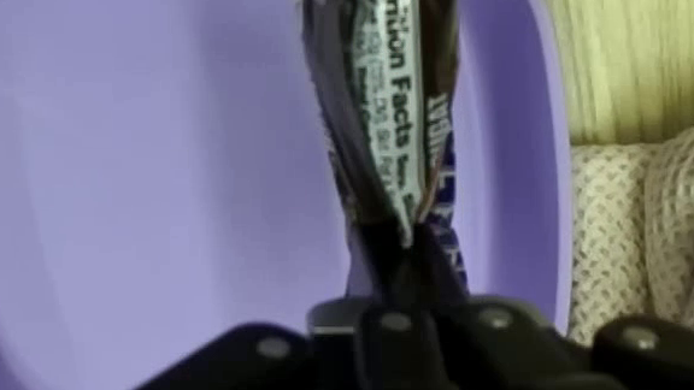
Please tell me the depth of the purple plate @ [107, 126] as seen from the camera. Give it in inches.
10in

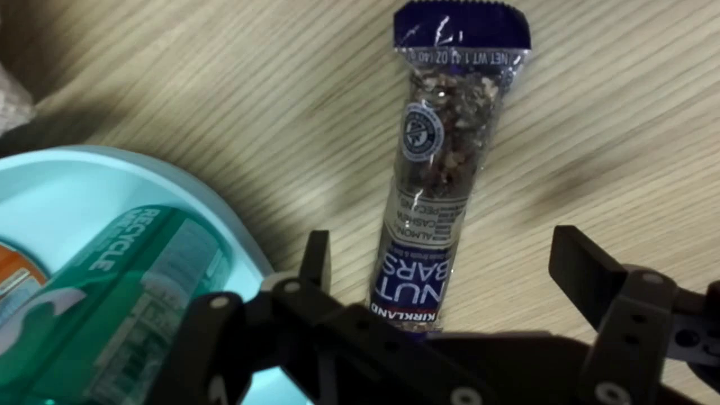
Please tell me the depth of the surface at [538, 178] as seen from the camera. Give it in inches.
7in

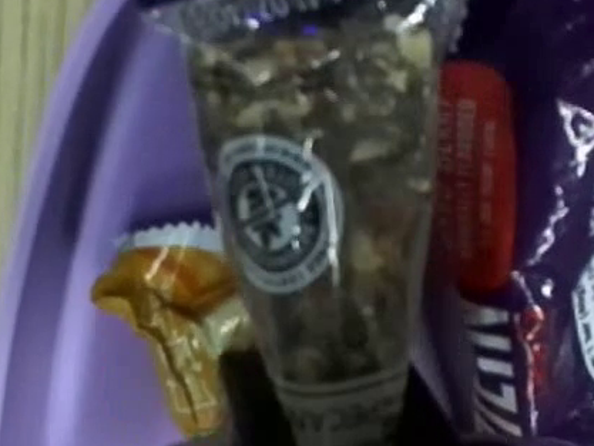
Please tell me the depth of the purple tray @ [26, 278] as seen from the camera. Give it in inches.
6in

